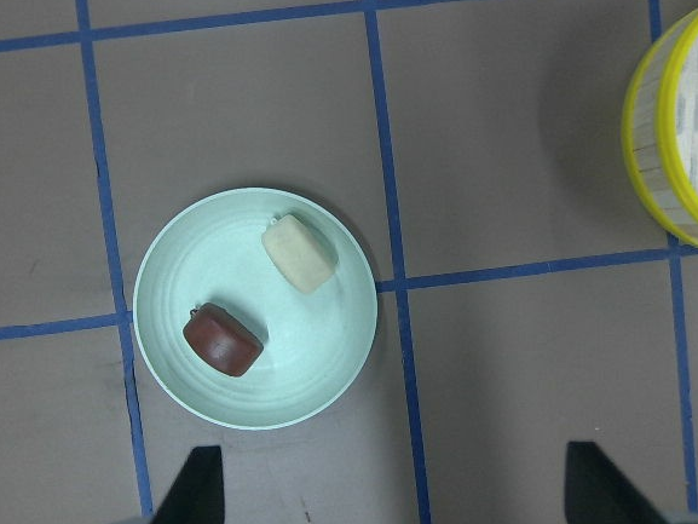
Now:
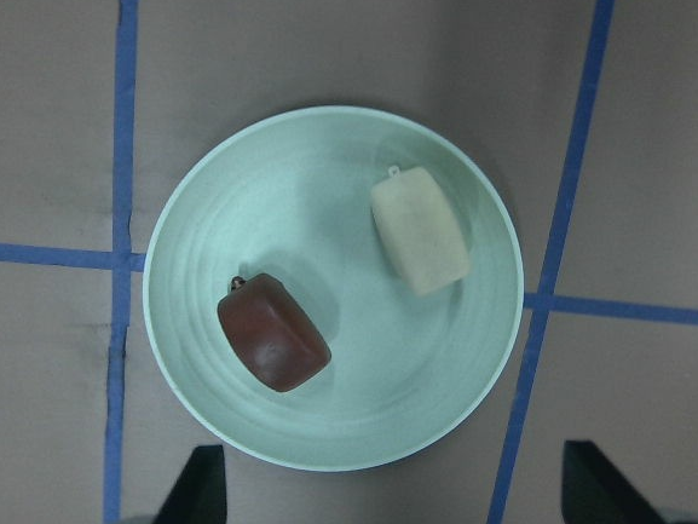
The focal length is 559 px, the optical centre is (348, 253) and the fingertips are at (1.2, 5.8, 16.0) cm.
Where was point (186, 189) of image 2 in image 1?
[149, 261]
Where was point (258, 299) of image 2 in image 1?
[205, 319]
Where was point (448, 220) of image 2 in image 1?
[309, 242]
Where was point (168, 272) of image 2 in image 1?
[150, 317]
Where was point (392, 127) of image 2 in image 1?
[265, 195]
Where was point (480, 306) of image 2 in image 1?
[355, 295]
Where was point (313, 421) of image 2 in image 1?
[265, 399]
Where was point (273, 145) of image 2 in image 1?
[198, 223]
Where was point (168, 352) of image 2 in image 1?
[160, 370]
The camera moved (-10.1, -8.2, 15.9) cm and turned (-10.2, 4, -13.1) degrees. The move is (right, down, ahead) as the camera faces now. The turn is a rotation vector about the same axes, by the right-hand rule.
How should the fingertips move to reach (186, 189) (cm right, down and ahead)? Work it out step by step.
In image 1: (149, 261)
Lens distortion: small
With the camera's turn undone = (149, 261) rotated by (10.2, -4, 13.1) degrees = (115, 108)
Parallax in y = 108 - 189 = -81 px
Pixels from centre = 108 - 253 = -145 px
Depth = (focal length × move down - pixels from centre × move ahead) / parallax = (559 × (-8.2) - (-145) × 15.9) / (-81) = (-4583.8 - (-2305.5)) / (-81) = -2278.3 / (-81) = 28.1 cm
Right of the camera = (x - centre x) × depth / focal length = (186 - 348) × 28.1 / 559 = -8.1 cm
Down from the camera = (y - centre y) × depth / focal length = (189 - 253) × 28.1 / 559 = -3.2 cm
Offset = (right, down, depth) - fingertips = (-8.1, -3.2, 28.1) - (1.2, 5.8, 16.0) = (-9.3, -9.0, 12.1) cm
If I closed now, would that point be between the fingertips? no
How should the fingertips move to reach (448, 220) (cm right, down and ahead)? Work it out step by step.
In image 1: (309, 242)
Lens distortion: small
With the camera's turn undone = (309, 242) rotated by (10.2, -4, 13.1) degrees = (284, 128)
Parallax in x = 284 - 448 = -164 px
Pixels from centre = 284 - 348 = -64 px
Depth = (focal length × move right - pixels from centre × move ahead) / parallax = (559 × (-10.1) - (-64) × 15.9) / (-164) = (-5645.9 - (-1017.6)) / (-164) = -4628.3 / (-164) = 28.2 cm
Right of the camera = (x - centre x) × depth / focal length = (448 - 348) × 28.2 / 559 = 5.0 cm
Down from the camera = (y - centre y) × depth / focal length = (220 - 253) × 28.2 / 559 = -1.7 cm
Offset = (right, down, depth) - fingertips = (5.0, -1.7, 28.2) - (1.2, 5.8, 16.0) = (3.8, -7.5, 12.2) cm
If I closed now, would that point be between the fingertips? no
